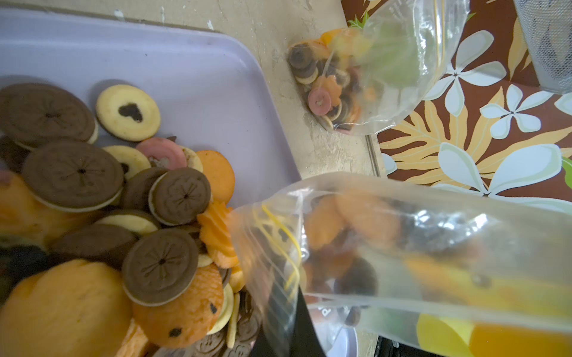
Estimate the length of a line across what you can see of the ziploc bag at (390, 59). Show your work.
Real size ≈ 12.4 cm
Edge pixels: (370, 17), (413, 109)
Size in the image = √((413 − 370)² + (109 − 17)²) = 102 px
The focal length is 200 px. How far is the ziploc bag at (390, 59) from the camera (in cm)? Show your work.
Distance = focal length × real size / size in the image = 200 × 12.4 / 102 = 24.3 cm
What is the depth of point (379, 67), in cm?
24.1
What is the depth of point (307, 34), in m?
0.316
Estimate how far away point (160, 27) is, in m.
0.135
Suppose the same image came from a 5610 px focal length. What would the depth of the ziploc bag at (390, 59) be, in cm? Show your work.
Distance = focal length × real size / size in the image = 5610 × 12.4 / 102 = 682.0 cm
